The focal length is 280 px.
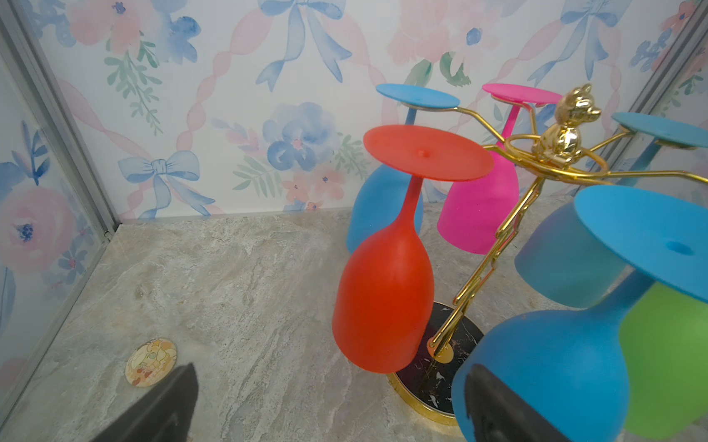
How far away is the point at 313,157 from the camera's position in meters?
0.591

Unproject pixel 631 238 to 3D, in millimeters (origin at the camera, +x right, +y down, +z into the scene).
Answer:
(112, 7, 125)

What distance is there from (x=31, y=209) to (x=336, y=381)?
0.506 meters

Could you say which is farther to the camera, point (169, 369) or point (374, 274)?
point (169, 369)

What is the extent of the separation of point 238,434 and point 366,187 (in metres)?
0.295

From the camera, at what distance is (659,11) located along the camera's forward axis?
0.611m

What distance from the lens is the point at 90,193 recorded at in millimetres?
477

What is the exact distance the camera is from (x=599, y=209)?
0.138m

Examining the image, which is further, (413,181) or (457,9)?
(457,9)

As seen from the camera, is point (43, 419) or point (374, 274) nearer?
point (374, 274)

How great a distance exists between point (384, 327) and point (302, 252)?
33.7cm

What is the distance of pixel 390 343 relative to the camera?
21.8cm

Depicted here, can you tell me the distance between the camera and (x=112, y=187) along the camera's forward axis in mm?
509

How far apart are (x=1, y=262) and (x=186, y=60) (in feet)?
1.210

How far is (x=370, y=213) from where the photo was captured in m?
0.308

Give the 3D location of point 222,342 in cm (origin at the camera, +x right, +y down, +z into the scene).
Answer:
(-18.5, 15.8, 37.6)

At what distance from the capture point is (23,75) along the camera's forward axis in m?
0.362

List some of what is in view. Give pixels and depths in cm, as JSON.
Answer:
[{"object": "round coaster", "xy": [150, 361], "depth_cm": 33.7}]
